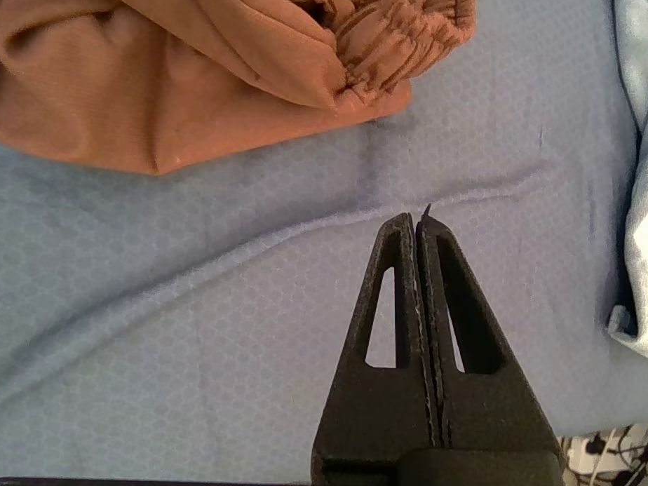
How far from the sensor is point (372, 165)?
0.27 metres

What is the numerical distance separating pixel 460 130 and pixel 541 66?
88 mm

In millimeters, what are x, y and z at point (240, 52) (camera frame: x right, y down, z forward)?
(-32, -73, 179)

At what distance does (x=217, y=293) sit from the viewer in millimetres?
242

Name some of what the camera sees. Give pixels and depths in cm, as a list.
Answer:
- brown shorts [170,64]: 20.8 cm

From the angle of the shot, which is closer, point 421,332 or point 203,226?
point 421,332

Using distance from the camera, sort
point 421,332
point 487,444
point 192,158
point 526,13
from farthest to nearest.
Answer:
point 526,13
point 192,158
point 421,332
point 487,444

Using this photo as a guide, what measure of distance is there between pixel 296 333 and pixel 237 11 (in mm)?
164

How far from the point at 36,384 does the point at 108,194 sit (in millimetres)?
92

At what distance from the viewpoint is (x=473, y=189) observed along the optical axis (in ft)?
0.96

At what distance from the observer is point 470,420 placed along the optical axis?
7.0cm

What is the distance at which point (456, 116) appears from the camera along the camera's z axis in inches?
11.34

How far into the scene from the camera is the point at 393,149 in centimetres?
27.2

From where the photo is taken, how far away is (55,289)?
0.22m

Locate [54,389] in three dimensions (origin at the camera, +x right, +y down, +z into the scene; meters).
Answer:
(-0.123, 0.067, 0.222)

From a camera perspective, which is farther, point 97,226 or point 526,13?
point 526,13

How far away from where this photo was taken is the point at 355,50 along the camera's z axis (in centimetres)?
17.8

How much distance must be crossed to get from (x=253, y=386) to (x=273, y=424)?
0.03 metres
